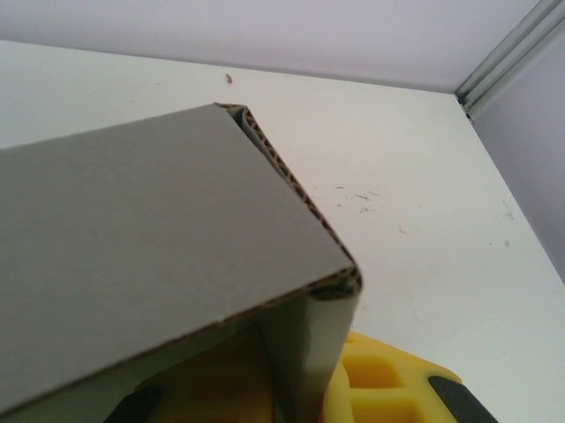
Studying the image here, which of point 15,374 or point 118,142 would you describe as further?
point 118,142

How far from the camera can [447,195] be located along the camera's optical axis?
15.58 inches

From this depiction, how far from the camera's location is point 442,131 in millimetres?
457

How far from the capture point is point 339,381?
2.52 inches

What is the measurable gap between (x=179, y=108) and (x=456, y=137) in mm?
357

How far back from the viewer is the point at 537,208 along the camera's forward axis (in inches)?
18.35

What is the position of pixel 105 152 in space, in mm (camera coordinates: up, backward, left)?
(12, -70, 36)

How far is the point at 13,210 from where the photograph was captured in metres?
0.062

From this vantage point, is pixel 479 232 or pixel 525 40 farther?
pixel 525 40

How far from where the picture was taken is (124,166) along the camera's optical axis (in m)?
0.067

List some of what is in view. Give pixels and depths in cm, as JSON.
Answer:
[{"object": "board", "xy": [150, 230], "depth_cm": 5.6}]

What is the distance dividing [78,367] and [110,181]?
0.110 ft

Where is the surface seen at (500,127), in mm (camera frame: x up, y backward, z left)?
(125, -508, -322)

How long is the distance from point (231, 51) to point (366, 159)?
19.5 centimetres

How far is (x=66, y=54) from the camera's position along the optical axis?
31.3 centimetres

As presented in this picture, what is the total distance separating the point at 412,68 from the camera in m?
0.484

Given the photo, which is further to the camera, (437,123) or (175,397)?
(437,123)

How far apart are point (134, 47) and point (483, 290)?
1.416ft
